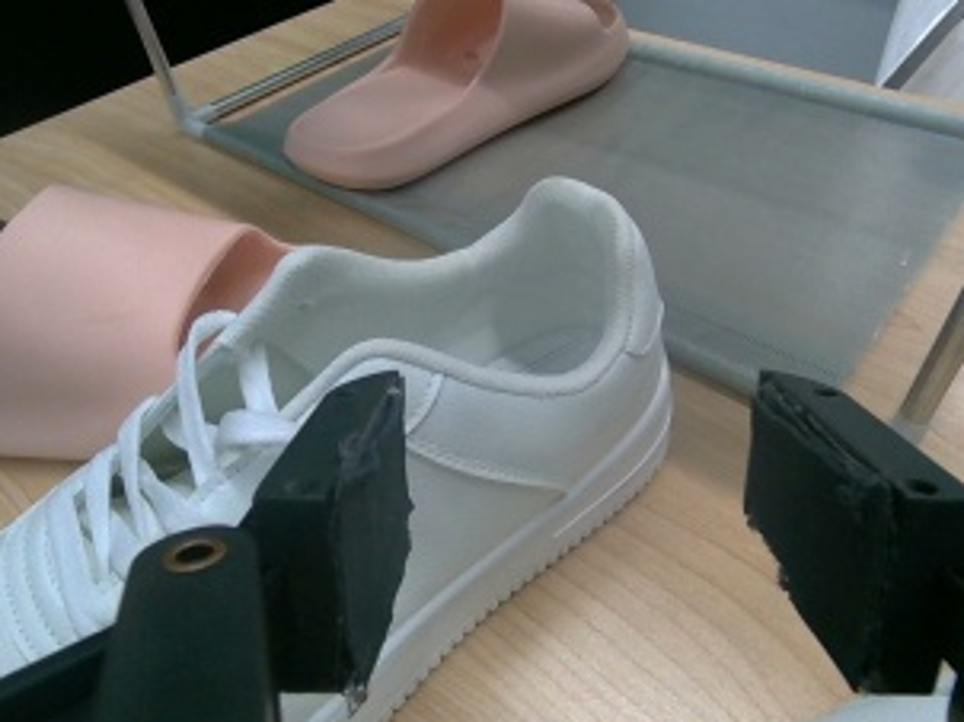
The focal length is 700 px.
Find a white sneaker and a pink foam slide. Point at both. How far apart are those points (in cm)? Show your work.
White sneaker: pixel (512, 324), depth ~ 26.1 cm
Pink foam slide: pixel (4, 365), depth ~ 24.4 cm
Offset across the image ~ 18.0 cm
Depth offset = 26.1 - 24.4 = 1.7 cm
Distance = sqrt(offset across the image**2 + depth offset**2) = sqrt(18.0**2 + 1.7**2) = 18.1 cm
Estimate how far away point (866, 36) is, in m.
1.55
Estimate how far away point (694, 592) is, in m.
0.23
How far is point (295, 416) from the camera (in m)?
0.17
